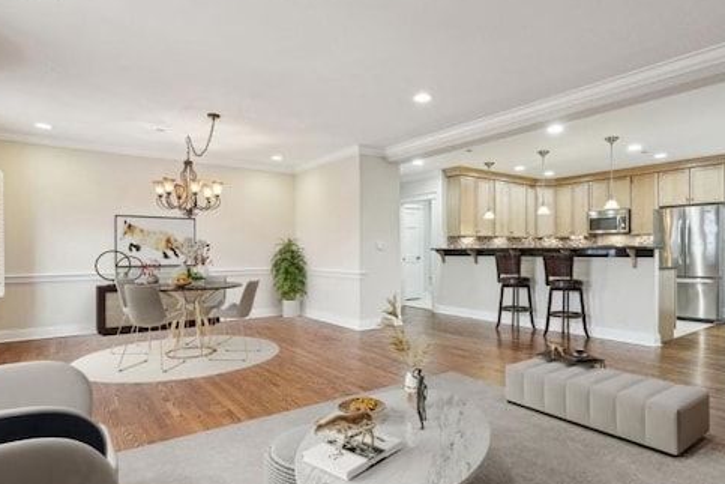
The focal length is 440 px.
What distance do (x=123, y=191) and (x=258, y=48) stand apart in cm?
419

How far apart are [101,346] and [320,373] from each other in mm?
2942

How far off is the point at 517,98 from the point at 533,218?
5395mm

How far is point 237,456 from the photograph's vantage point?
98.7 inches

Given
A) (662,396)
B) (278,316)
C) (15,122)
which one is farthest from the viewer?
(278,316)

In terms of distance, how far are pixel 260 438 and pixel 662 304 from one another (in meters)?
4.74

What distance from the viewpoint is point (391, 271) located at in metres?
6.54

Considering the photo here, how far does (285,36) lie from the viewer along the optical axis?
9.91ft

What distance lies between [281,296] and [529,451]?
541 centimetres

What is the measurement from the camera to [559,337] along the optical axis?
538 cm

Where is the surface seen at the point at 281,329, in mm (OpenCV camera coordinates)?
(-1127, 1248, 6284)

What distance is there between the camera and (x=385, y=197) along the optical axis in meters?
6.41

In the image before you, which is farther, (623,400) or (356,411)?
(623,400)

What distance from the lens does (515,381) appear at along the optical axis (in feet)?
10.2

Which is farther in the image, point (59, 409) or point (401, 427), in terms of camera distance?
point (401, 427)

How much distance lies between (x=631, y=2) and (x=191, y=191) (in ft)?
14.6

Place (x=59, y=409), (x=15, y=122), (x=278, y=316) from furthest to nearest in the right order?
(x=278, y=316), (x=15, y=122), (x=59, y=409)

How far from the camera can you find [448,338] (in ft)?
18.0

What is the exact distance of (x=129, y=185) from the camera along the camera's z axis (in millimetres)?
6463

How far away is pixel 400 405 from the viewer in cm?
220

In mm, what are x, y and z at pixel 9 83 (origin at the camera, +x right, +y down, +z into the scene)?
(-3031, -1364, 4024)

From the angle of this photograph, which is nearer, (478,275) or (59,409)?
(59,409)

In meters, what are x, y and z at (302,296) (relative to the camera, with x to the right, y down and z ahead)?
(-0.98, 0.92, 7.41)
